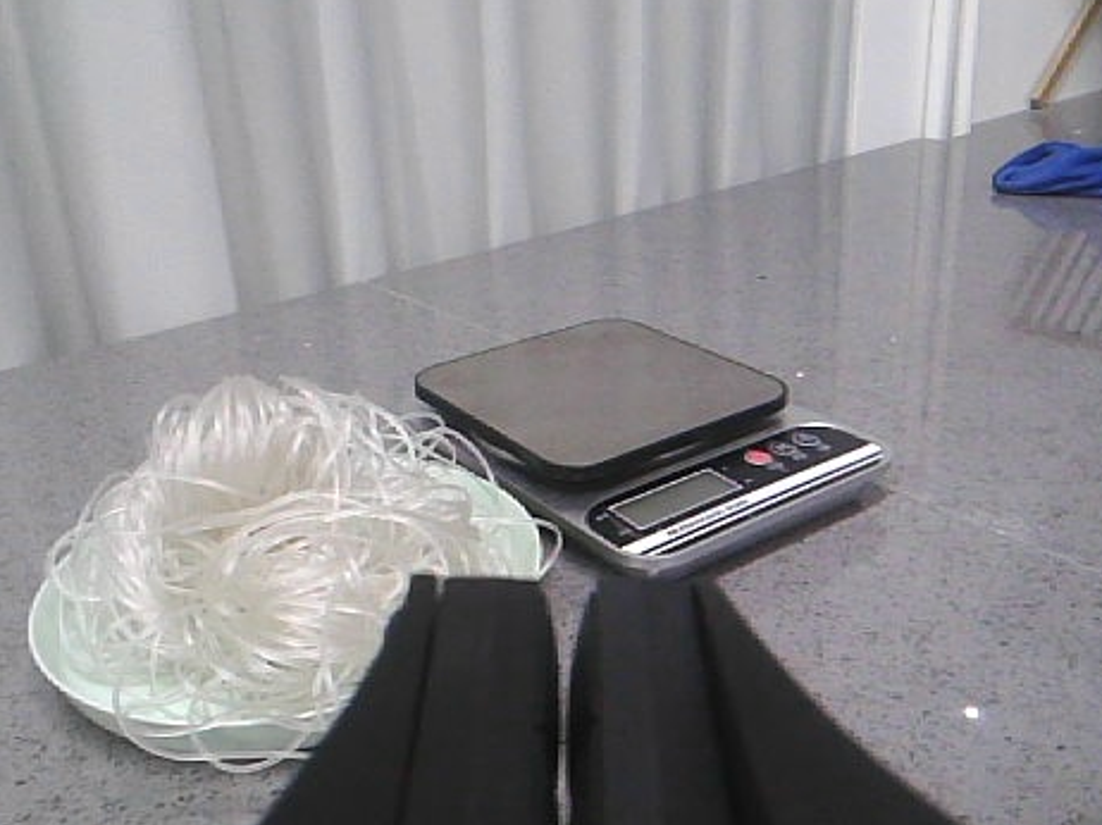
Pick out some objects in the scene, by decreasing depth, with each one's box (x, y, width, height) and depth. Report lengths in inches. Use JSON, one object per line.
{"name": "digital kitchen scale", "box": [417, 320, 470, 257], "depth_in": 19.2}
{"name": "pale green plate", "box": [29, 467, 515, 294], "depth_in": 18.3}
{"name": "white noodle bundle", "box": [48, 377, 486, 393], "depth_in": 14.5}

